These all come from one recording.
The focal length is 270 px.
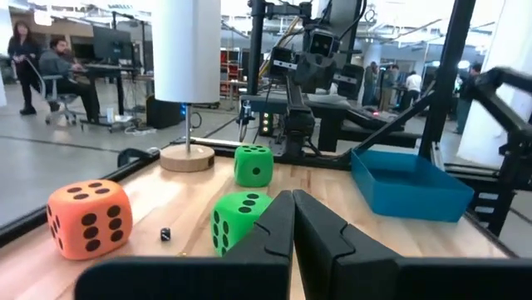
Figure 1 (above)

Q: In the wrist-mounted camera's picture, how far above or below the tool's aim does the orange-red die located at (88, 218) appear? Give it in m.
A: Estimate: 0.134 meters down.
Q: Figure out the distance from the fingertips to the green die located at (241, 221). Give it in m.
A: The green die located at (241, 221) is 0.234 meters away.
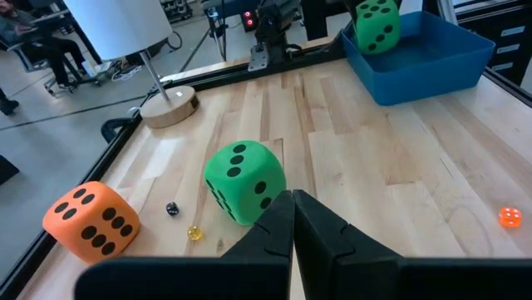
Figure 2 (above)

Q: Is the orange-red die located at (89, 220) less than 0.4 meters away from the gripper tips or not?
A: Yes
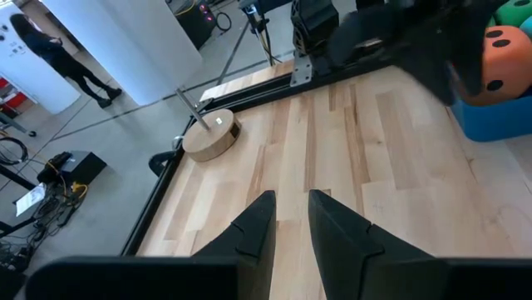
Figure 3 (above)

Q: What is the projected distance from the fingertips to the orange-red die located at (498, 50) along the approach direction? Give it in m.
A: Roughly 0.258 meters ahead of the tips.
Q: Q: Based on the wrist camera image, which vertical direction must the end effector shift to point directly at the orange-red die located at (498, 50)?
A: Up, in the camera frame.
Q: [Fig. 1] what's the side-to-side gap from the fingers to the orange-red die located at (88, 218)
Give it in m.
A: My estimate is 0.234 meters left.
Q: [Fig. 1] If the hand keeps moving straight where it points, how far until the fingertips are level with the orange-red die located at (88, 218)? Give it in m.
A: About 0.186 meters.
